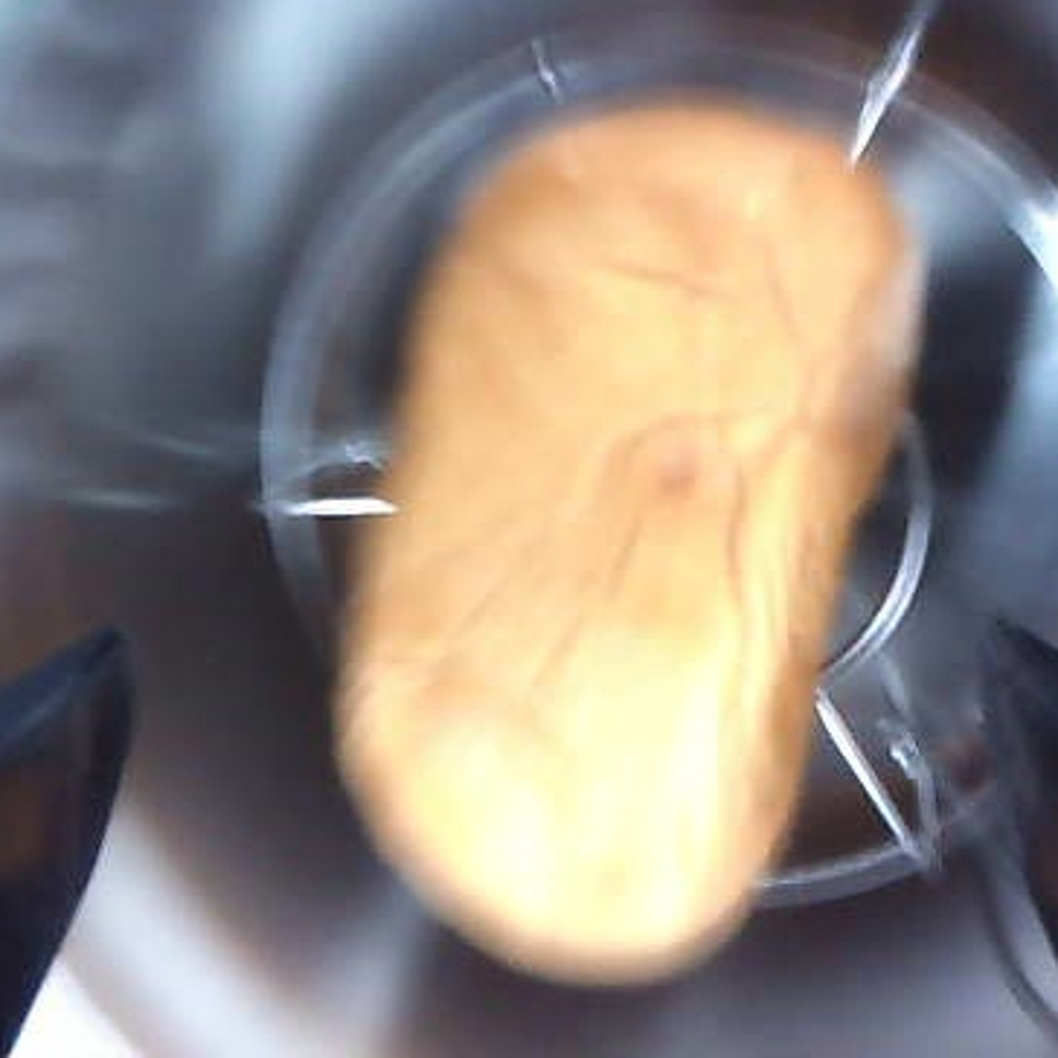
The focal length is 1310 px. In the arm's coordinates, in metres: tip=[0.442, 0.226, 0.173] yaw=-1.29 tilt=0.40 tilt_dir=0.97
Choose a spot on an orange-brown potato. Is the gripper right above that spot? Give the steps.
Orange-brown potato: at (620, 565)
Where the gripper would land: (602, 627)
Gap right in the picture ≈ 0.002 m
Gap up in the picture ≈ 0.006 m
Picture right, in the arm's axes = (cos(yaw), sin(yaw)) = (cos(-1.29), sin(-1.29)) = (0.277, -0.961)
Picture up, in the arm's axes = (-sin(yaw), cos(yaw)) = (0.961, 0.277)
Move = gap right · picture right + gap up · picture up = 0.002 · (0.277, -0.961) + 0.006 · (0.961, 0.277) = (0.006, 0.000) m
New position = tip + move = (0.442, 0.226) + (0.006, 0.000) = (0.448, 0.226) m
Distance to move = √(0.006² + 0.000²) = 0.006 m
Lined up (within 0.02 m)? 0.006 < 0.02, so yes
